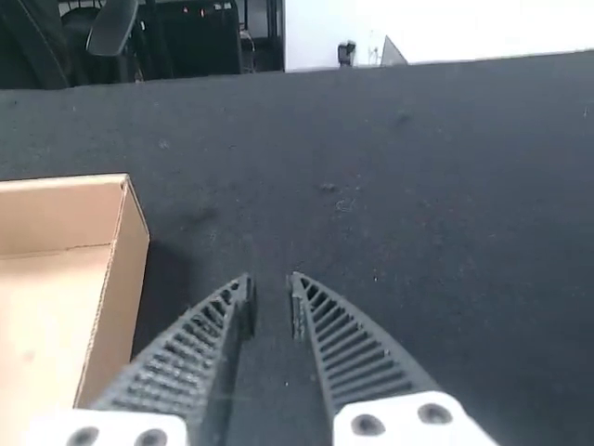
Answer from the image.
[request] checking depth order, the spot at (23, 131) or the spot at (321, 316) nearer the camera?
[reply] spot at (321, 316)
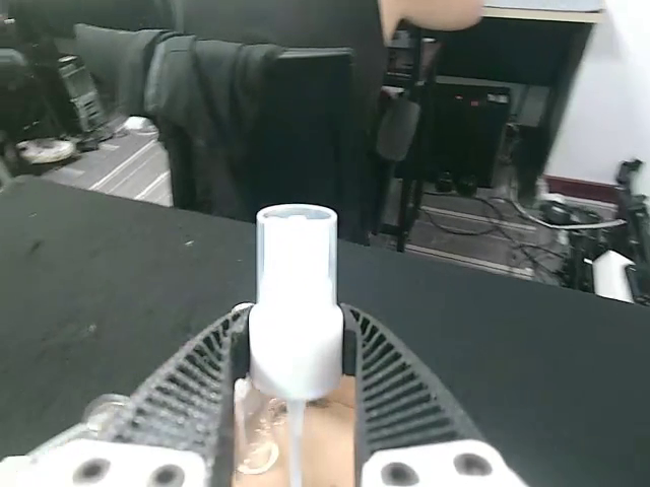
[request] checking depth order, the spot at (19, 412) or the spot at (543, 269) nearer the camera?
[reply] spot at (19, 412)
